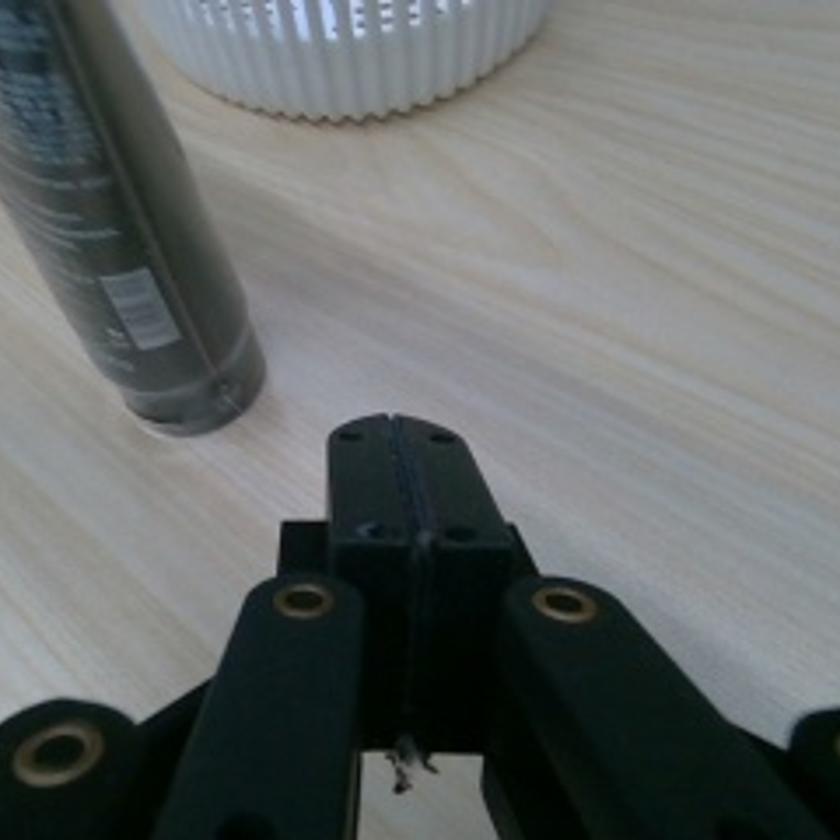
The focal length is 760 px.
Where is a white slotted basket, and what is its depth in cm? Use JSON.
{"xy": [323, 61], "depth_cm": 21.7}
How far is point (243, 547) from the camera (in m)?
0.17
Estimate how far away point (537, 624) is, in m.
0.07
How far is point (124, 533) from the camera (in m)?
0.18
